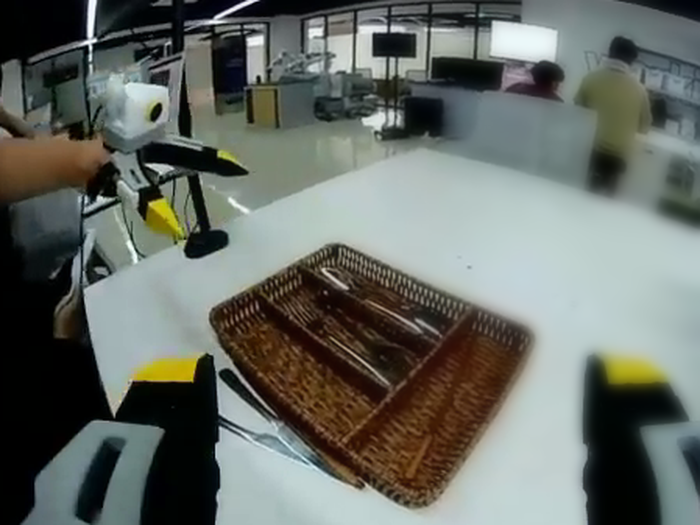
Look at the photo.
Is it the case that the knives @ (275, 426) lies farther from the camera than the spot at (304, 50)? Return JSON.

{"answer": false}

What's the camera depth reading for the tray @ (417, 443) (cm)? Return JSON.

{"answer_cm": 30.8}

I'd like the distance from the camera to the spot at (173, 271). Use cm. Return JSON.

{"answer_cm": 58.6}

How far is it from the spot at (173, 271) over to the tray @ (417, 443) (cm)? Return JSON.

{"answer_cm": 52.4}

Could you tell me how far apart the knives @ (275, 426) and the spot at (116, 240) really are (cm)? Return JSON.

{"answer_cm": 276.9}

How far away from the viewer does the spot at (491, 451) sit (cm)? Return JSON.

{"answer_cm": 28.8}

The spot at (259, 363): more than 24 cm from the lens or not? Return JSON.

{"answer": true}

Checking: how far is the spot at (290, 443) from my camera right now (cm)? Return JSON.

{"answer_cm": 31.8}

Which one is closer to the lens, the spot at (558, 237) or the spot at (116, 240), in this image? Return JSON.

{"answer": "spot at (558, 237)"}

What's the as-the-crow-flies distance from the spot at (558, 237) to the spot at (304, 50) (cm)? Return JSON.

{"answer_cm": 720.5}

